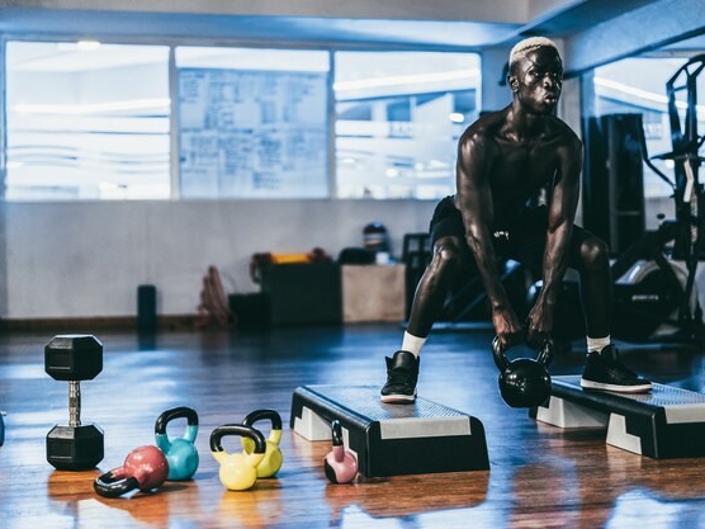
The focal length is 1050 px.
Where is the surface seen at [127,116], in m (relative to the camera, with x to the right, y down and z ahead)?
(-1.90, -1.25, 8.81)

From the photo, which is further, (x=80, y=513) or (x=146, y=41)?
(x=146, y=41)

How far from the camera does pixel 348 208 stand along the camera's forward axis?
9.22 metres

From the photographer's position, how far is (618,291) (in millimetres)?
6285

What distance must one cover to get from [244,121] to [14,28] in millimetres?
1997

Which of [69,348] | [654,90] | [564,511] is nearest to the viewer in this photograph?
[564,511]

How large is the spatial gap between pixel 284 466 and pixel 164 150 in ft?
20.8

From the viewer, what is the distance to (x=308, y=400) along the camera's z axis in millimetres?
3323

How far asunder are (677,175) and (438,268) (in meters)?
3.65

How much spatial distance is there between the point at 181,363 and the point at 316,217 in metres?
3.62

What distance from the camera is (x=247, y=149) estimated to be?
9.02 m

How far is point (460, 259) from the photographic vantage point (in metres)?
3.05

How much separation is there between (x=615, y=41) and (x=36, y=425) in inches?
231

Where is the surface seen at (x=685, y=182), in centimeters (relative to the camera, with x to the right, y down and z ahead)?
(197, -49, 622)

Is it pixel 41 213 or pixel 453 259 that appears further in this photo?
pixel 41 213

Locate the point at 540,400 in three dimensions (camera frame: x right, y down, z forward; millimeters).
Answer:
(494, 356, 2751)

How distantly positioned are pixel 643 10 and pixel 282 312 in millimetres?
3682

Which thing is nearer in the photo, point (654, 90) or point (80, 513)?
point (80, 513)

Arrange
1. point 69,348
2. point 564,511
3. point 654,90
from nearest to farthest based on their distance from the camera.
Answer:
point 564,511
point 69,348
point 654,90

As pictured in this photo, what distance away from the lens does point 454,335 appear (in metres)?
7.53

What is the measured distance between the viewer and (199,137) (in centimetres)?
894

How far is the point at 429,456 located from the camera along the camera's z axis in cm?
275

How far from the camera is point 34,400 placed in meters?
4.29
